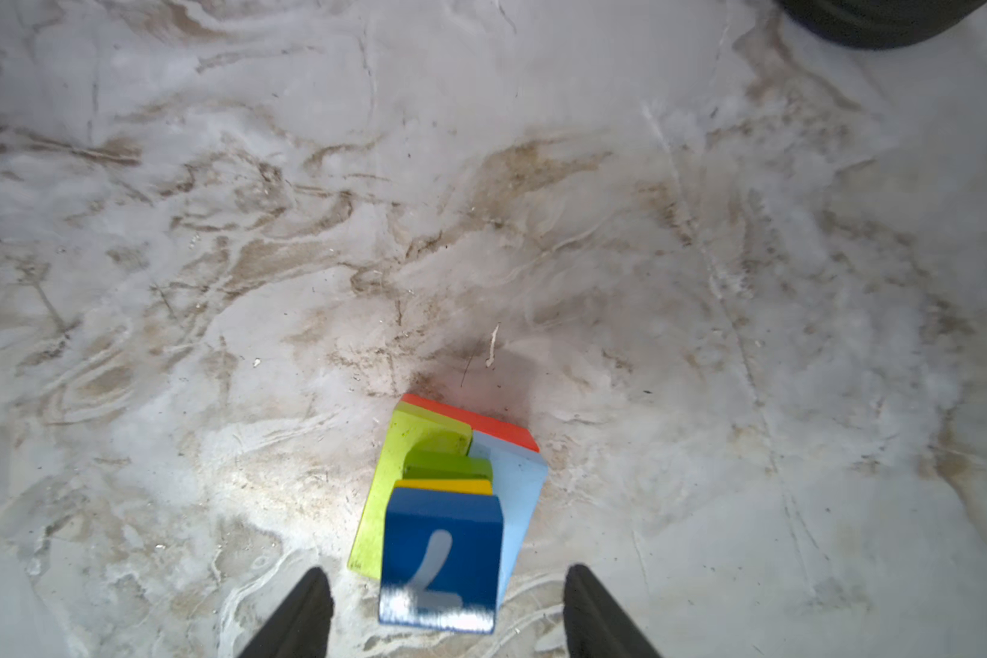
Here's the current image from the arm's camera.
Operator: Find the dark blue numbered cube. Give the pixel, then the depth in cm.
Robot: (442,550), 10 centimetres
